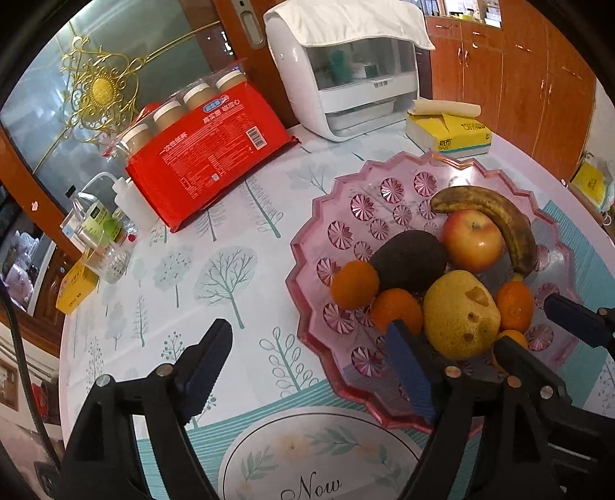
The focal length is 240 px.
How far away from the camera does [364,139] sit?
0.40 meters

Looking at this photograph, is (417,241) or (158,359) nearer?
(417,241)

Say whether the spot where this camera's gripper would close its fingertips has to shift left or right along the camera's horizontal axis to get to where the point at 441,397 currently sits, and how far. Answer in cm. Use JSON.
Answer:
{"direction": "right", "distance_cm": 4.7}

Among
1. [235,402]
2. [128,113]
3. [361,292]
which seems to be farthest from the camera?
[128,113]

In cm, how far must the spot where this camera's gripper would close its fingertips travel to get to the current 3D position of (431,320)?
9.5

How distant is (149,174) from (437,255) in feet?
1.34

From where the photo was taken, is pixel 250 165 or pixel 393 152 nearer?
pixel 393 152

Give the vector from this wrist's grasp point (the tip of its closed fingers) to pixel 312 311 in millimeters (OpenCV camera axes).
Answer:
(5, 2, 38)

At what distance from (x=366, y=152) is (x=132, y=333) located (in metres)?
0.49

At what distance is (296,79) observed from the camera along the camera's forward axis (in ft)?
1.05

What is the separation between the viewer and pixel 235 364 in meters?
0.22

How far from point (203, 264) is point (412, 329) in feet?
0.92

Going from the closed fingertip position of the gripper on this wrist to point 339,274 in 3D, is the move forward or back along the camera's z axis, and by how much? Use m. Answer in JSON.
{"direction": "forward", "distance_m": 0.049}

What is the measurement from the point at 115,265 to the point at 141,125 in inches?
10.67

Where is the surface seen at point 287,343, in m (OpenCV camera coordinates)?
(-0.018, 0.082, 0.225)

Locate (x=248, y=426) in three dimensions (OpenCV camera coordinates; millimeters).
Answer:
(-56, 160, 183)

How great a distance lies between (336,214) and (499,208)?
6.68 inches

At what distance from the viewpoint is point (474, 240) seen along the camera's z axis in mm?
169

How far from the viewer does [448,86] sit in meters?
1.27

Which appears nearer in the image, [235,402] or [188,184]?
[235,402]

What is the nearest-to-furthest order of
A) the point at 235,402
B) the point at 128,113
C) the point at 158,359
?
the point at 235,402 → the point at 158,359 → the point at 128,113

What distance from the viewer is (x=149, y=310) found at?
298mm

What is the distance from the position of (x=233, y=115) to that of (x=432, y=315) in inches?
16.01

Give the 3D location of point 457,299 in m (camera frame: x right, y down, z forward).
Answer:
(0.107, 0.027, 0.142)

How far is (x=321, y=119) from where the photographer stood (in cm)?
35.8

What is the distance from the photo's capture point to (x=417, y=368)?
7.7 cm

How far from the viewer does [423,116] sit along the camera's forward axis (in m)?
0.31
